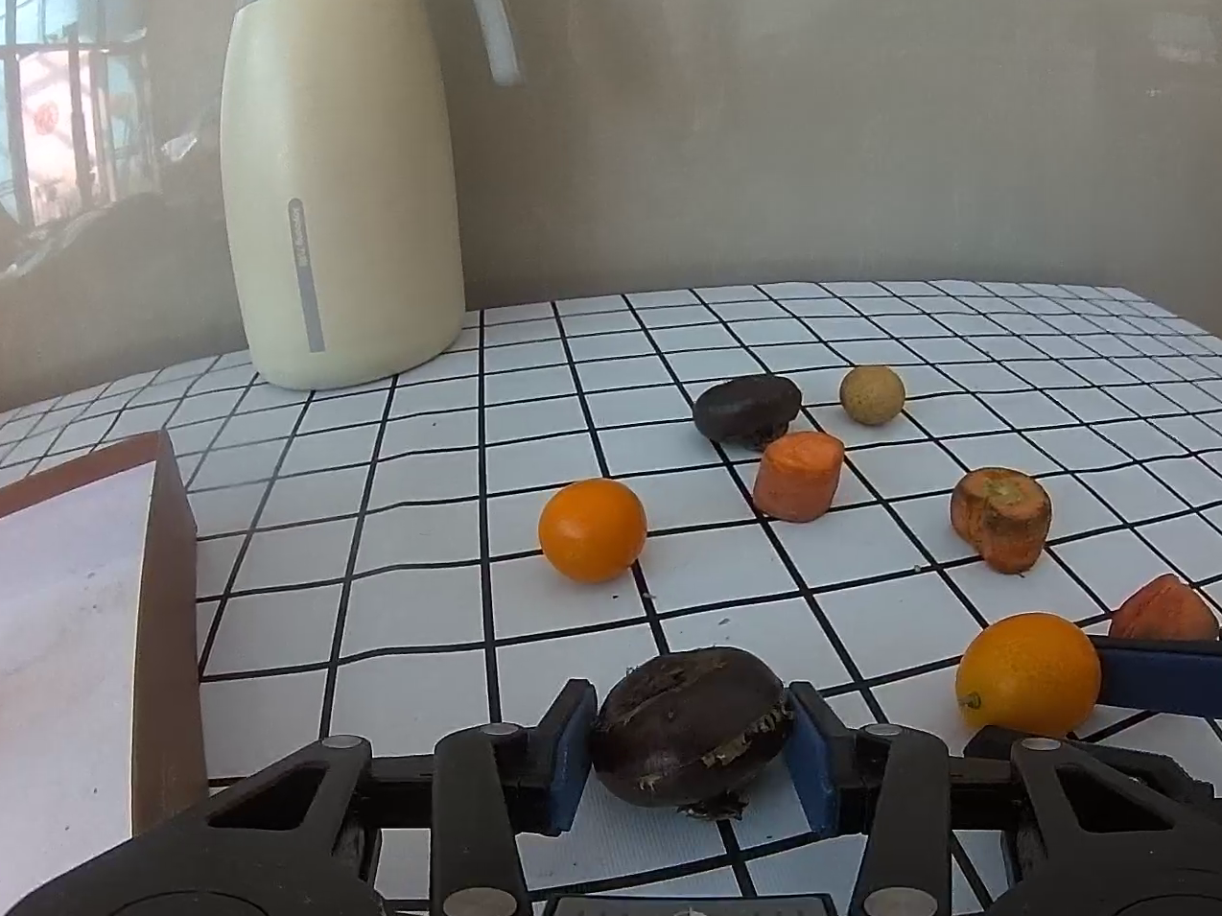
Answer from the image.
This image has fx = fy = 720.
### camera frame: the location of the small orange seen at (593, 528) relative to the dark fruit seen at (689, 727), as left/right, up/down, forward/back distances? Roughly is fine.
Left by 0.03 metres, then up by 0.04 metres, then forward by 0.08 metres

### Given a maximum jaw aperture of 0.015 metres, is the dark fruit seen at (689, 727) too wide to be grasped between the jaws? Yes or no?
Yes

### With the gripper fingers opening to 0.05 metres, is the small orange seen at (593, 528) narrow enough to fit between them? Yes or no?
Yes

